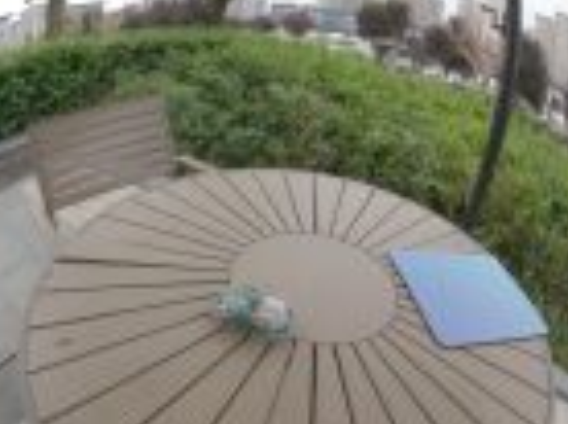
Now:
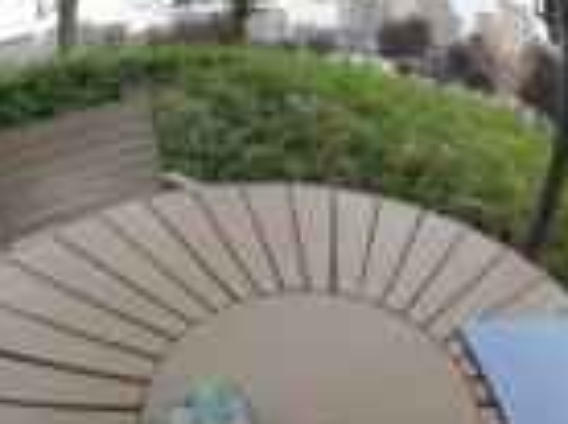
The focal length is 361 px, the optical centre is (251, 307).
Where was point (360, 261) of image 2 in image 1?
[331, 217]
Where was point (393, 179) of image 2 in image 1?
[362, 160]
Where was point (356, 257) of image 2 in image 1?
[329, 215]
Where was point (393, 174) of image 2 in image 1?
[363, 156]
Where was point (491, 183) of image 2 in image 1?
[448, 165]
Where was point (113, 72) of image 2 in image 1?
[103, 56]
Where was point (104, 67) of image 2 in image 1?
[95, 53]
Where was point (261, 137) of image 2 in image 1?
[245, 121]
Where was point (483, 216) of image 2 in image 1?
[440, 193]
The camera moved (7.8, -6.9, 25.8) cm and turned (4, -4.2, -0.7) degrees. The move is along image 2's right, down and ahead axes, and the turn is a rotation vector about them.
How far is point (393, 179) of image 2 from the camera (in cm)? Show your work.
Same point in image 1: (362, 160)
Lens distortion: too large to triangulate
Depth ≈ 152.7 cm
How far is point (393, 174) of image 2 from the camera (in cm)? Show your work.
Same point in image 1: (363, 156)
Lens distortion: too large to triangulate
Depth ≈ 152.7 cm
